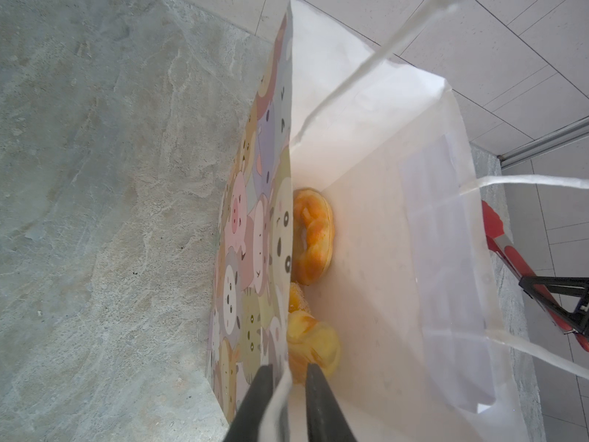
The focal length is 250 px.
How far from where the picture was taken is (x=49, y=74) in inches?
11.76

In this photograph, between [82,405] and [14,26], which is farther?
[14,26]

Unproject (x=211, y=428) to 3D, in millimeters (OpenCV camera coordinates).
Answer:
(-98, 228, 281)

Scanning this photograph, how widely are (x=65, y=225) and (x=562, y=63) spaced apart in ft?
2.895

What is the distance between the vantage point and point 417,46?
0.516 metres

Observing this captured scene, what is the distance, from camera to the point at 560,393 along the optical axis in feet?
1.935

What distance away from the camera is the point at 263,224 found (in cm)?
13.5

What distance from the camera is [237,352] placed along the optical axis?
0.170 metres

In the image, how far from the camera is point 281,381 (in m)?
0.078

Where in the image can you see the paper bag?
(369, 229)

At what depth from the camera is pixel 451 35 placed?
49.2cm

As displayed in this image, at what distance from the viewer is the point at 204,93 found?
0.381m

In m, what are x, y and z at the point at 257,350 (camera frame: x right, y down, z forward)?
(-0.020, 0.067, 0.134)

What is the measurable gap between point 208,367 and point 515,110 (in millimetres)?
842

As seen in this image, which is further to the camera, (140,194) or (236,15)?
(236,15)

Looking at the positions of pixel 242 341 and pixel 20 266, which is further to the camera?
pixel 20 266

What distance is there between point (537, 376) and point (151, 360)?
2.937 ft

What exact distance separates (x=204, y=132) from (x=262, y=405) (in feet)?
1.193
